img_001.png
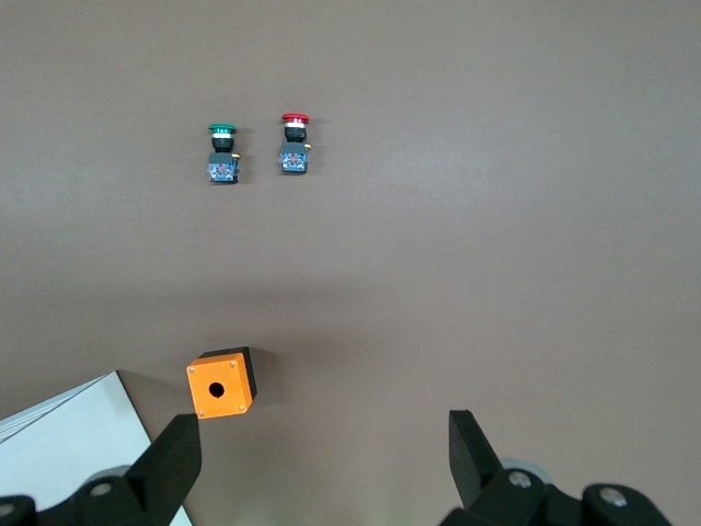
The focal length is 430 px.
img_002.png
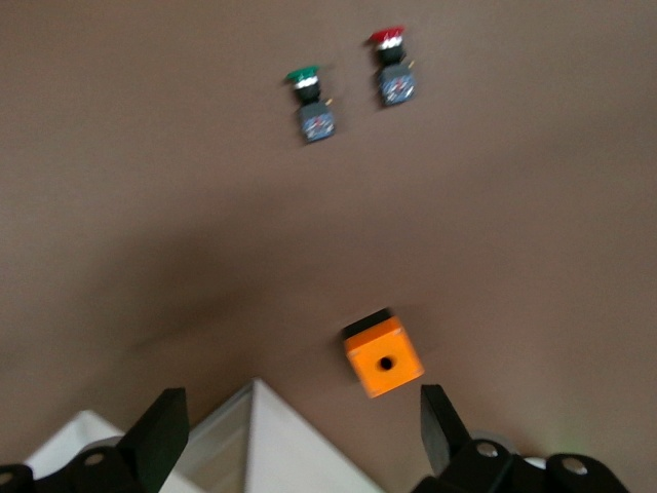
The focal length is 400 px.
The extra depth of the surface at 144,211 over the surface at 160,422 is 36 cm.
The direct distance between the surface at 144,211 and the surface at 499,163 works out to 45 cm.
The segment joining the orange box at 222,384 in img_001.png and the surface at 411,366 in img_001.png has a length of 27 cm.
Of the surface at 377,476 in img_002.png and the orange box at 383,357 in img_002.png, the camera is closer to the orange box at 383,357 in img_002.png.
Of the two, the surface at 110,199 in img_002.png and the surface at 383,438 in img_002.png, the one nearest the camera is the surface at 110,199 in img_002.png.
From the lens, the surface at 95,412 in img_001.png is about 57 cm away.
